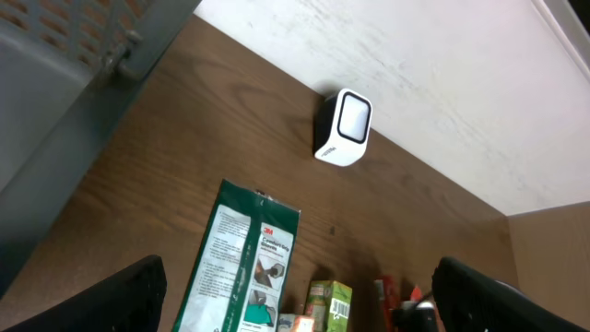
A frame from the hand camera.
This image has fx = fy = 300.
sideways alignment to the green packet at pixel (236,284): 7.9 cm left
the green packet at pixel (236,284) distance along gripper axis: 21.1 cm
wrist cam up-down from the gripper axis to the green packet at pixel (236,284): 23.7 cm down
